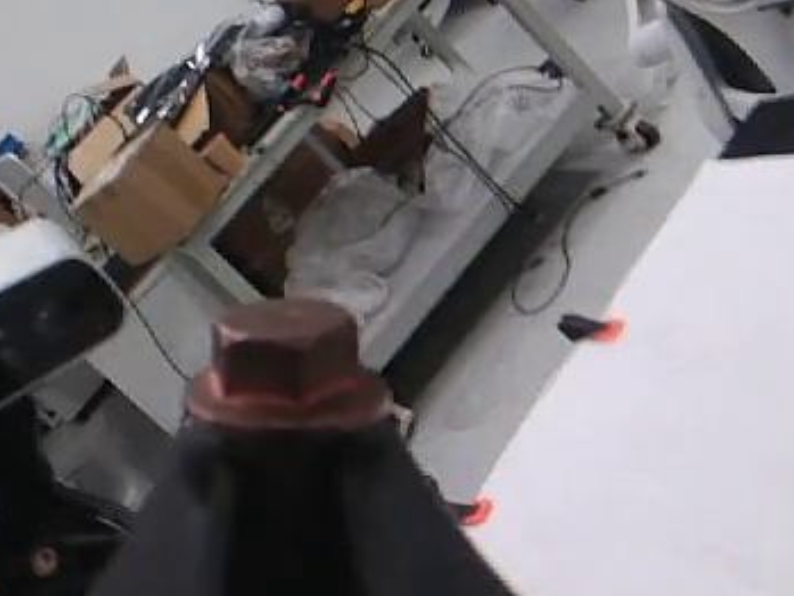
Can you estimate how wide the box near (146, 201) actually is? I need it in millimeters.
261 mm
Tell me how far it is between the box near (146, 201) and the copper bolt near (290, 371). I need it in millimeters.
2145 mm
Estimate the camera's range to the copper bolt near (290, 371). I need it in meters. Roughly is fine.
0.10 m
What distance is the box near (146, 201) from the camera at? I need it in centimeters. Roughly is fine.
223 cm
